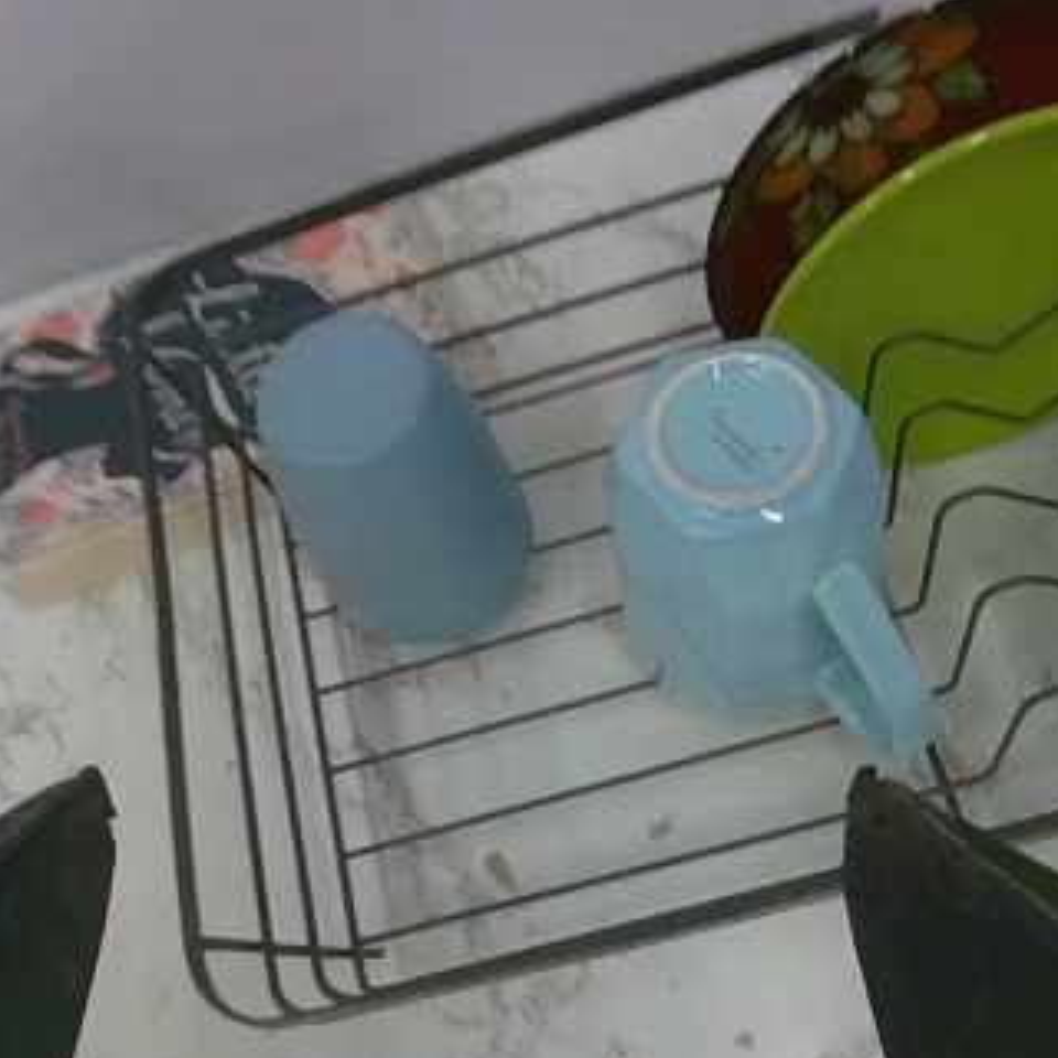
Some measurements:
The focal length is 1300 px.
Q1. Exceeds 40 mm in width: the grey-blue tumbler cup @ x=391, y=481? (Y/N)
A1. Y

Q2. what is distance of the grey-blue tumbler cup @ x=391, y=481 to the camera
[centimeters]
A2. 36.7 cm

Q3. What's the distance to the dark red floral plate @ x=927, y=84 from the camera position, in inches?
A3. 13.8 in

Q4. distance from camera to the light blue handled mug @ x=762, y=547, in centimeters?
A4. 32.7 cm

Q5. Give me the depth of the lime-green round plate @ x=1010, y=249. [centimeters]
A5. 36.8 cm

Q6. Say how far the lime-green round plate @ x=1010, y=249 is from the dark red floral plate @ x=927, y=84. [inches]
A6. 2.1 in

